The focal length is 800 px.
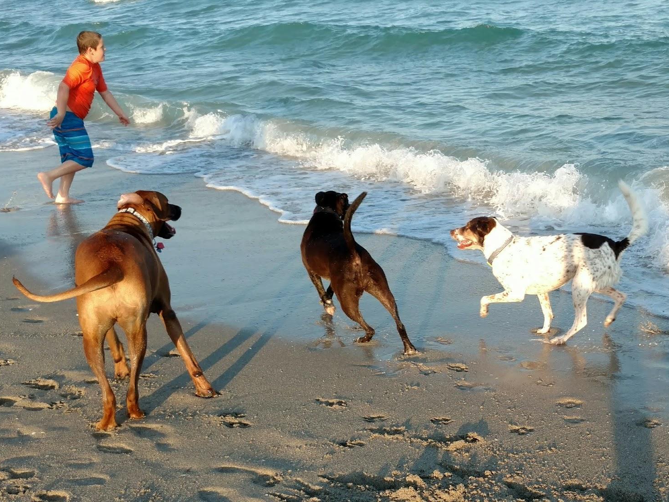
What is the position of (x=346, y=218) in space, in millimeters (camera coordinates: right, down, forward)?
(80, -212, 5296)

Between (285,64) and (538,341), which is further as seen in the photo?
(285,64)

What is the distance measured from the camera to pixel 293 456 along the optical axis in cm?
410

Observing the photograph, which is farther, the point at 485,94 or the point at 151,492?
the point at 485,94

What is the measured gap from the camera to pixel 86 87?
8.76 meters

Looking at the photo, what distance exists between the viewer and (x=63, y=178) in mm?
9397

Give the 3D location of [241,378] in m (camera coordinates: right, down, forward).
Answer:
(-0.60, 0.82, 5.16)

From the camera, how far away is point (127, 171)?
37.5ft

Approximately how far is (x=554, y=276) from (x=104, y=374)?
3.15 meters

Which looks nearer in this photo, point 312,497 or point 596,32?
point 312,497

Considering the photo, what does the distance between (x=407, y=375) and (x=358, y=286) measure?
2.40 feet

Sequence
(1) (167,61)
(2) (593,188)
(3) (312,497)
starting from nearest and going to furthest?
(3) (312,497) < (2) (593,188) < (1) (167,61)

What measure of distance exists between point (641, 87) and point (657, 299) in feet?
29.0

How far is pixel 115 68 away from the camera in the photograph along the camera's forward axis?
2096 cm

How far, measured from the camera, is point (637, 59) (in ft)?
50.7

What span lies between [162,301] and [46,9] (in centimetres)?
3217

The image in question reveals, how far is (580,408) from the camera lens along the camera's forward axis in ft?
15.1

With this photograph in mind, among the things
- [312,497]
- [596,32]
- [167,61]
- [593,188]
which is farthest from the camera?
[167,61]

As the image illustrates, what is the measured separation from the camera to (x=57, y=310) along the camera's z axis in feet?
20.6

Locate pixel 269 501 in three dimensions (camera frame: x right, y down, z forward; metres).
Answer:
(-0.30, 1.14, 3.67)

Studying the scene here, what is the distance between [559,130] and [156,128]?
7.47 meters

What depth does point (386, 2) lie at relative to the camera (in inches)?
986

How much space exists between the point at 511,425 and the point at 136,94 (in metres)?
14.6
